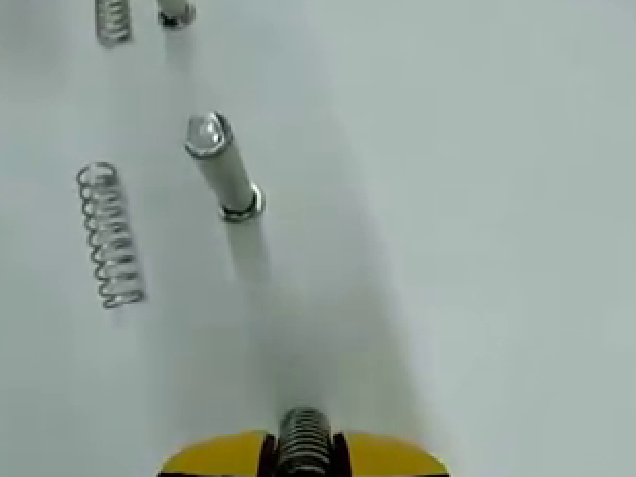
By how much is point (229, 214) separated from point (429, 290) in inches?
2.89

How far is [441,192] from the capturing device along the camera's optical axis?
0.508ft

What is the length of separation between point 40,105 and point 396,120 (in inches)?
6.02

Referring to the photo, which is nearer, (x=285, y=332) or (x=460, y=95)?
(x=285, y=332)

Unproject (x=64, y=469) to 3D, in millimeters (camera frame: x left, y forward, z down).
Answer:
(93, 126, 87)

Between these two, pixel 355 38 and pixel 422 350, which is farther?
pixel 355 38

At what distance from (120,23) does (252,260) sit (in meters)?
0.128

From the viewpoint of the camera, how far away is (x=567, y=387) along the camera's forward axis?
140 mm

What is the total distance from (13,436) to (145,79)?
156 mm

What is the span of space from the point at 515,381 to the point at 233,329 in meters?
0.102

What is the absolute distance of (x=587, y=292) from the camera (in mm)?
148

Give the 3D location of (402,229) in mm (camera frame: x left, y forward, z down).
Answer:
(-30, 151, -3)

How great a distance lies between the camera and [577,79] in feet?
0.562

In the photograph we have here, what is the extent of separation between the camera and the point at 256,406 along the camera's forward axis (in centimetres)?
13.6

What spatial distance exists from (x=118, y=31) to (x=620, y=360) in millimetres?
259

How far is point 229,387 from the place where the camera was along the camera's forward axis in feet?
0.449

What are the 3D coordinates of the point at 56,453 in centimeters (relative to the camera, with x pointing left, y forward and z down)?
(9.6, 12.7, 8.1)

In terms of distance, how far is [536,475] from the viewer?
13.2cm

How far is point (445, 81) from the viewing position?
0.545ft

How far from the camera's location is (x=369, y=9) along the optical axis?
17.3cm

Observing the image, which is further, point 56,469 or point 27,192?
point 27,192
